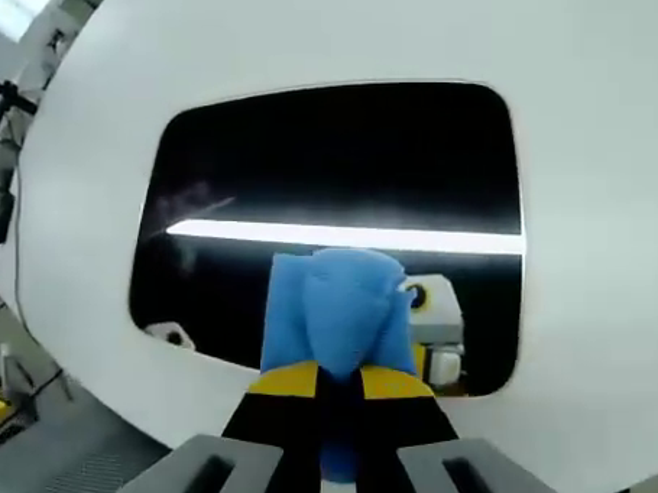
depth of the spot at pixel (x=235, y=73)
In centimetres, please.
Its depth is about 19.0 cm.

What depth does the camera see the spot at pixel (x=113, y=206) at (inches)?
It's about 8.1 in away.

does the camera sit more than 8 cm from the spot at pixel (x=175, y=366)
Yes.

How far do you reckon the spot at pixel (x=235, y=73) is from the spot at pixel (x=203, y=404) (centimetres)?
Around 22.5 cm.

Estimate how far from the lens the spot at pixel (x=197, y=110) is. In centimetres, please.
Estimated at 18.7 cm.

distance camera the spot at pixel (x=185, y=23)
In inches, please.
Estimated at 9.1 in.

